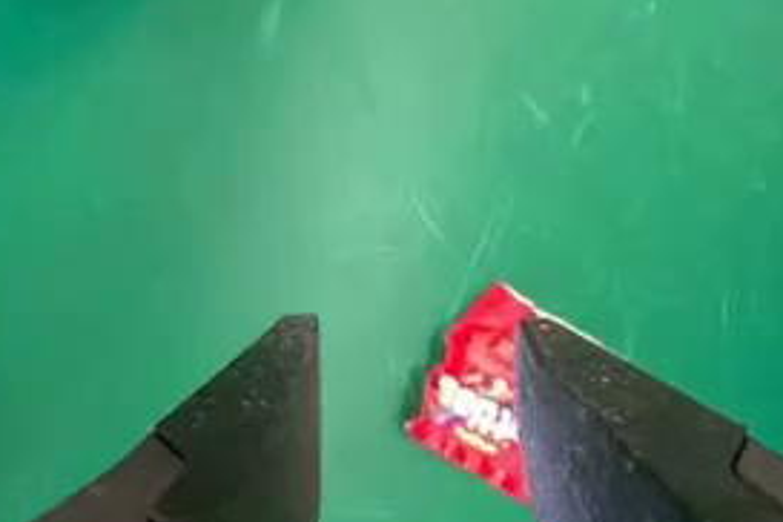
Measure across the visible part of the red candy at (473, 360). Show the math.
Physical span ≈ 6.9 cm
Opposite edges: (468, 472), (476, 300)
Apparent span = √((476 - 468)² + (472 - 300)²) = 172 px
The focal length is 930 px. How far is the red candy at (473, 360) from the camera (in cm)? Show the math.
Depth = focal length × physical span / apparent span = 930 × 6.9 / 172 = 37.3 cm
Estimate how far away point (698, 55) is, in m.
0.414
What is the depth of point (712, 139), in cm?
41.2
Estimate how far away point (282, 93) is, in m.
0.376
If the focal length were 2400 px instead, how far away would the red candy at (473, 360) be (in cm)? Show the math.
Depth = focal length × physical span / apparent span = 2400 × 6.9 / 172 = 96.3 cm
